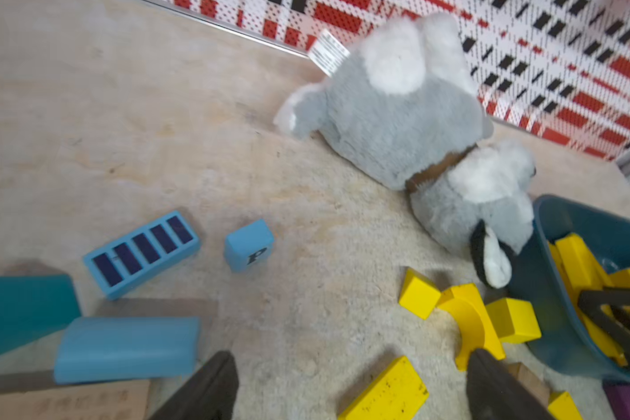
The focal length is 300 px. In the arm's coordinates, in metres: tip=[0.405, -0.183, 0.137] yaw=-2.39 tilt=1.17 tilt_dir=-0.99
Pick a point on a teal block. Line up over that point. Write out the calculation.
Teal block: at (3, 312)
Spot straight below the gripper: (274, 405)
Offset right in the image ~ -0.142 m
Offset up in the image ~ 0.028 m
Image right, in the arm's axes = (cos(yaw), sin(yaw)) = (cos(-2.39), sin(-2.39)) = (-0.731, -0.683)
Image up, in the arm's axes = (-sin(yaw), cos(yaw)) = (0.683, -0.731)
Move = offset right * image right + offset up * image up = -0.142 * (-0.731, -0.683) + 0.028 * (0.683, -0.731) = (0.123, 0.077) m
Goal = tip + move = (0.405, -0.183) + (0.123, 0.077) = (0.528, -0.106) m
Length of the move = sqrt(0.123**2 + 0.077**2) = 0.145 m
Lined up already (within 0.02 m)? 0.145 >= 0.02, so no
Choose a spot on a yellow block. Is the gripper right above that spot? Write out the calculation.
Yellow block: at (379, 414)
Spot straight below the gripper: (274, 405)
Offset right in the image ~ 0.067 m
Offset up in the image ~ -0.003 m
Image right, in the arm's axes = (cos(yaw), sin(yaw)) = (cos(-2.39), sin(-2.39)) = (-0.731, -0.683)
Image up, in the arm's axes = (-sin(yaw), cos(yaw)) = (0.683, -0.731)
Move = offset right * image right + offset up * image up = 0.067 * (-0.731, -0.683) + (-0.003) * (0.683, -0.731) = (-0.051, -0.044) m
Goal = tip + move = (0.405, -0.183) + (-0.051, -0.044) = (0.354, -0.227) m
Length of the move = sqrt((-0.051)**2 + (-0.044)**2) = 0.067 m
Lined up (within 0.02 m)? 0.067 >= 0.02, so no
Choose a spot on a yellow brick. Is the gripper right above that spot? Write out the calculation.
Yellow brick: at (420, 295)
Spot straight below the gripper: (274, 405)
Offset right in the image ~ 0.111 m
Offset up in the image ~ 0.076 m
Image right, in the arm's axes = (cos(yaw), sin(yaw)) = (cos(-2.39), sin(-2.39)) = (-0.731, -0.683)
Image up, in the arm's axes = (-sin(yaw), cos(yaw)) = (0.683, -0.731)
Move = offset right * image right + offset up * image up = 0.111 * (-0.731, -0.683) + 0.076 * (0.683, -0.731) = (-0.029, -0.131) m
Goal = tip + move = (0.405, -0.183) + (-0.029, -0.131) = (0.376, -0.314) m
Length of the move = sqrt((-0.029)**2 + (-0.131)**2) = 0.134 m
Lined up (within 0.02 m)? 0.134 >= 0.02, so no
